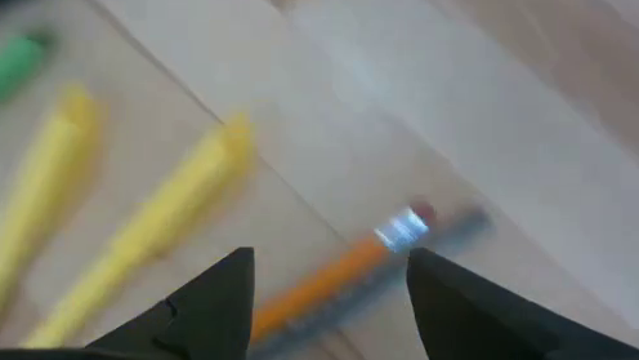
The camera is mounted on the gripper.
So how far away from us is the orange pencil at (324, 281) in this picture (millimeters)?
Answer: 142 mm
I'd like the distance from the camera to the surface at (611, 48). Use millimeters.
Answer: 153 mm
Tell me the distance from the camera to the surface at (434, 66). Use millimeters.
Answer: 152 mm
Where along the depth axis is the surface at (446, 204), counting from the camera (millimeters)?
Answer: 146 mm
